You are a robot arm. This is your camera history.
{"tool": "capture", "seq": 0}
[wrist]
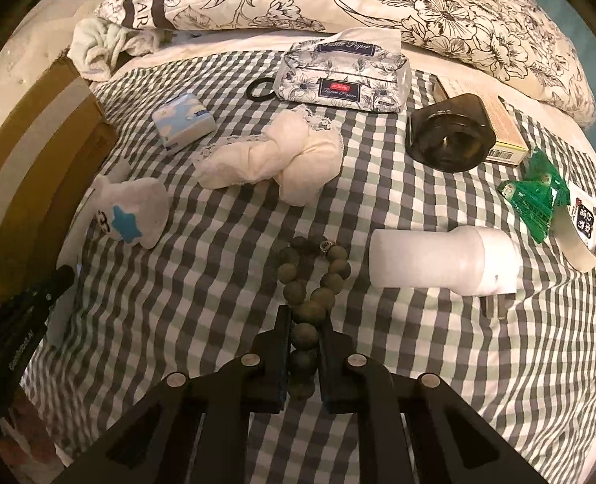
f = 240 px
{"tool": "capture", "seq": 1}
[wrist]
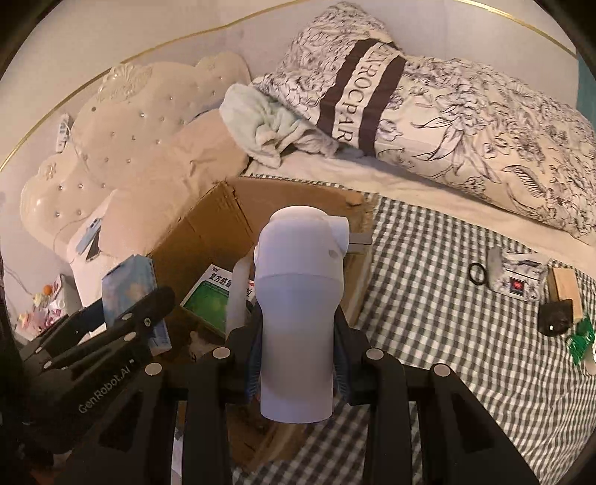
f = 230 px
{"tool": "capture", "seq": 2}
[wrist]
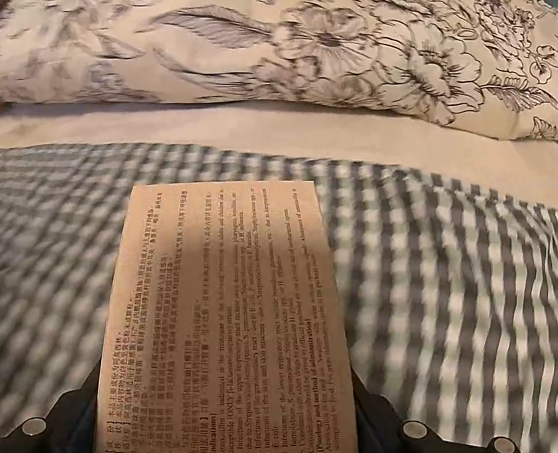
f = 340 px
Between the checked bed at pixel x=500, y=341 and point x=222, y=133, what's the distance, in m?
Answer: 0.293 metres
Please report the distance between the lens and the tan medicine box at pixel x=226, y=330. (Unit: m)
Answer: Estimated at 0.094 metres.
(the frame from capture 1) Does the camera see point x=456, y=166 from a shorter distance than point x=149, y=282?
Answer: No.
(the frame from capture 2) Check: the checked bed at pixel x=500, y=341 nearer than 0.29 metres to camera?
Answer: Yes.
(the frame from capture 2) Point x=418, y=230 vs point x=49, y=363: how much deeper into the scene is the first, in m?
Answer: My estimate is 0.055 metres.
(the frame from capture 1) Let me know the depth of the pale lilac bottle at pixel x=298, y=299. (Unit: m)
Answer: It's 0.095 metres away.
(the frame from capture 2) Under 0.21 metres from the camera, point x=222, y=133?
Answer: No.
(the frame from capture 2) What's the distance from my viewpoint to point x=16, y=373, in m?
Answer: Somewhere near 0.145 metres.
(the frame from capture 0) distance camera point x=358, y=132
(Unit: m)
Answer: Around 0.185 metres.
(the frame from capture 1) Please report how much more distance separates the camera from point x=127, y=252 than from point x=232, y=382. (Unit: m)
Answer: Estimated 0.304 metres.
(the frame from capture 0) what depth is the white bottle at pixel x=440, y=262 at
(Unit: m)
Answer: Approximately 0.112 metres.
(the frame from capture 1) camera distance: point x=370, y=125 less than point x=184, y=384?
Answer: No.
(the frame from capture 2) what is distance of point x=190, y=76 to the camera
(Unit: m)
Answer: 0.308 metres, roughly.
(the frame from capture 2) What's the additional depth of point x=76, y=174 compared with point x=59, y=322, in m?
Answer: I'd say 0.109 metres.
